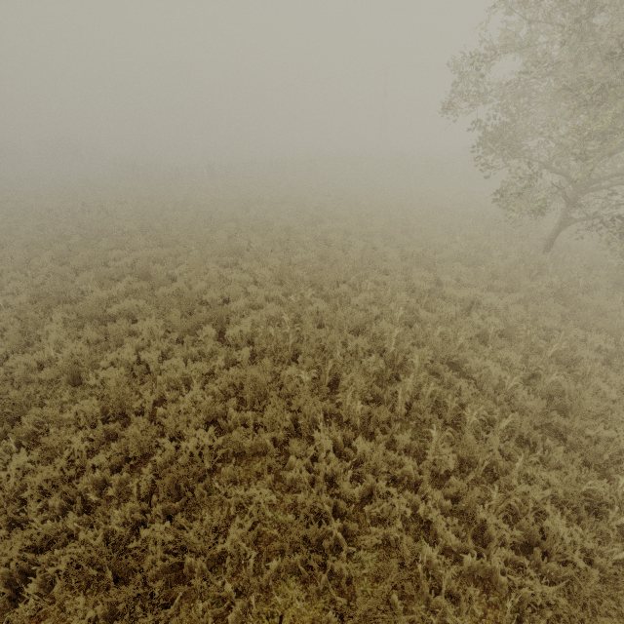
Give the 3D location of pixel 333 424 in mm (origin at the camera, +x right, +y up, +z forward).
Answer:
(375, -1926, 5336)

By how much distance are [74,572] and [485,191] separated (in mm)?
27472

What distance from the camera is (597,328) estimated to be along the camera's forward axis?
25.7ft

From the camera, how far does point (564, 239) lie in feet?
43.0

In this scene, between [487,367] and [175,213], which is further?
[175,213]

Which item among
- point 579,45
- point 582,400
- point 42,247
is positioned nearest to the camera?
point 582,400

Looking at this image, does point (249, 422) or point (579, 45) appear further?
point (579, 45)

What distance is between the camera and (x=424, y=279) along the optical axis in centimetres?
1022

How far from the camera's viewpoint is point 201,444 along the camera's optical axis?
474 centimetres

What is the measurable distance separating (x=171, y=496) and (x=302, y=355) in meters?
3.49

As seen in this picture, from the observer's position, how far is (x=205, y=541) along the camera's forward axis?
3.92 m

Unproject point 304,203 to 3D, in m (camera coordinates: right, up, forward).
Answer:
(-0.46, 6.84, 19.62)

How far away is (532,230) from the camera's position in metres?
13.3

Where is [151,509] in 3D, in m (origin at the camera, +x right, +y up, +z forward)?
(-2.31, -2.84, 4.48)

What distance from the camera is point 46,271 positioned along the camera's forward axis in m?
10.8

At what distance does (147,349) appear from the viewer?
7.23 meters

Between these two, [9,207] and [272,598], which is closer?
[272,598]

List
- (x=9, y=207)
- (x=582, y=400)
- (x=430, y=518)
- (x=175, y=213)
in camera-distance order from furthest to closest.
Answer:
(x=9, y=207)
(x=175, y=213)
(x=582, y=400)
(x=430, y=518)

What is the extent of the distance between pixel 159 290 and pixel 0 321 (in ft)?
13.9

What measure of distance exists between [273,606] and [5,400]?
18.5ft

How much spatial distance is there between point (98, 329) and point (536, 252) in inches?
611

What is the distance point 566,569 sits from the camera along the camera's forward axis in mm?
3574
